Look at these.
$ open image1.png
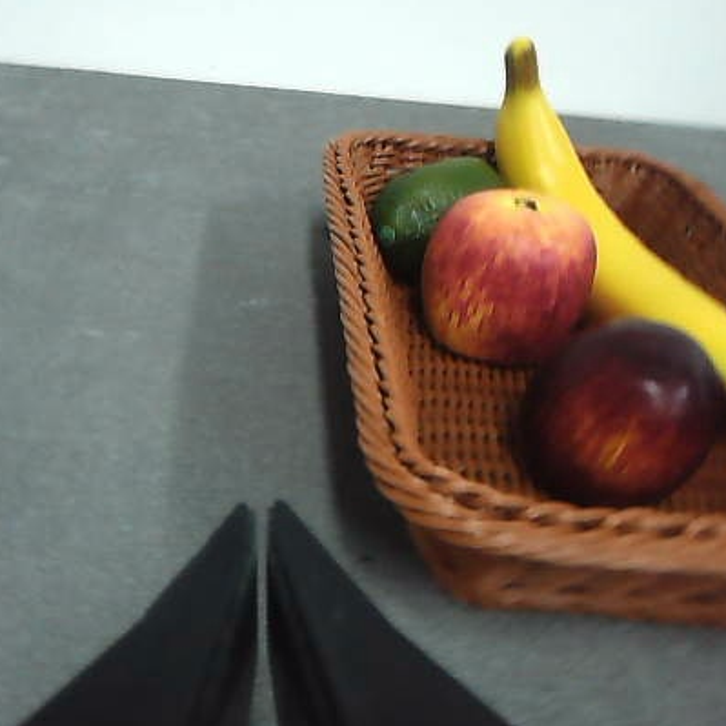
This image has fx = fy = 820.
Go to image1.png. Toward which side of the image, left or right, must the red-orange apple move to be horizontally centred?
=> Left.
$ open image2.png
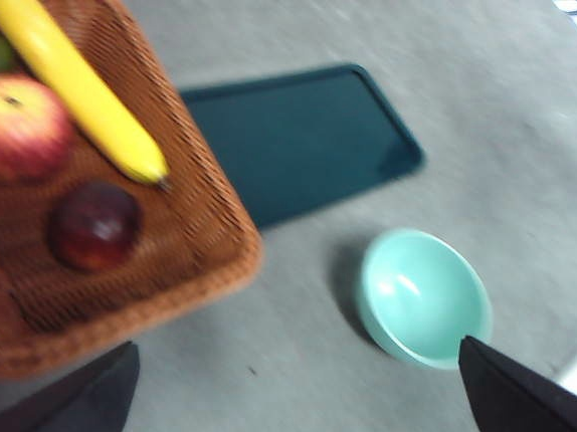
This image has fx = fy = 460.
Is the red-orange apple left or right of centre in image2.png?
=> Left.
